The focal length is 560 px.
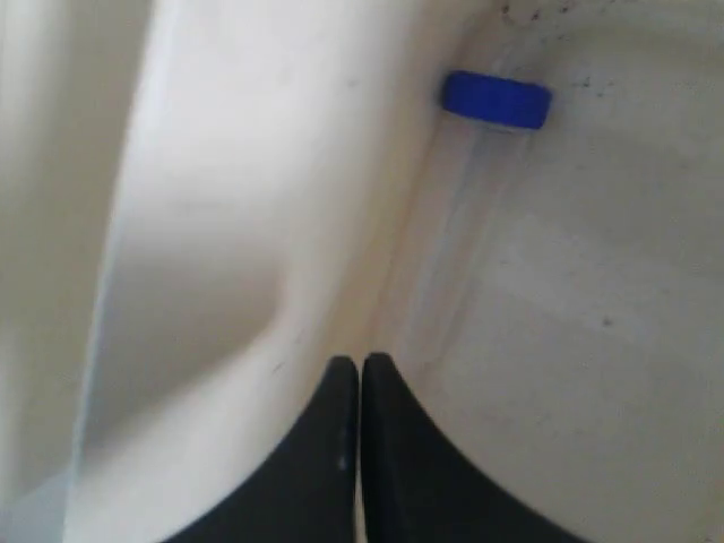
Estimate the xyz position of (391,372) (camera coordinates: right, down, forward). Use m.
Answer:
(0.006, 0.024, 0.108)

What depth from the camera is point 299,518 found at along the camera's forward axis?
0.209 ft

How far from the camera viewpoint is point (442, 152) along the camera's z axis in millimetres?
196

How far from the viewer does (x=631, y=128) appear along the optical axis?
17.6 centimetres

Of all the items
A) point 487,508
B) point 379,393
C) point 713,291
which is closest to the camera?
point 487,508

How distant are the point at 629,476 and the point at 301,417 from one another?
15.1cm

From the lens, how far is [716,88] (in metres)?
0.164

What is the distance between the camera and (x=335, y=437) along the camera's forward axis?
0.085m

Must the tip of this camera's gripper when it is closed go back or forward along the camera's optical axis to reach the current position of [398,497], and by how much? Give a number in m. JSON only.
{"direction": "back", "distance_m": 0.051}

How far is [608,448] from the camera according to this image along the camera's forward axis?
19.4 cm

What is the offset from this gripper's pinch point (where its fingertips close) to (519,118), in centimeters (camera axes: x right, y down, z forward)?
(4.9, -7.1, 4.9)

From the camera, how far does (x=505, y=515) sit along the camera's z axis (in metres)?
0.064

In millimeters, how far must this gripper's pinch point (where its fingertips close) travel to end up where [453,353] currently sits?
102

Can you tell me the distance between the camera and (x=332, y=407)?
0.094 meters

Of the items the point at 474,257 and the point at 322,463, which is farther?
the point at 474,257

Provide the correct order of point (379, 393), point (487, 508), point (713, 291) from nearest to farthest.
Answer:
point (487, 508) < point (379, 393) < point (713, 291)

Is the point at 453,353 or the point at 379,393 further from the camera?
the point at 453,353

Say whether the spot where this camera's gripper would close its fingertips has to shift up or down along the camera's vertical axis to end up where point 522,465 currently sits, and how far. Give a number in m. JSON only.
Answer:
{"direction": "down", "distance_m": 0.049}

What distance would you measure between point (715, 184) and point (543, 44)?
68 mm

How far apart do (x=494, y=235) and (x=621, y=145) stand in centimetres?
5.0

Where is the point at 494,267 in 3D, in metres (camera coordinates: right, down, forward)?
(0.049, 0.007, 0.202)

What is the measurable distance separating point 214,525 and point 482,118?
0.139 meters

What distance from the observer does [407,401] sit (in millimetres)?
97

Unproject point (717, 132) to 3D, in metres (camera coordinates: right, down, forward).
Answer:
(0.105, -0.034, 0.166)

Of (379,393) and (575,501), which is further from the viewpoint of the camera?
(575,501)

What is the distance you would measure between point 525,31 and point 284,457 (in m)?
0.157

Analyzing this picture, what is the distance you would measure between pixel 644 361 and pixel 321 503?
0.504 ft
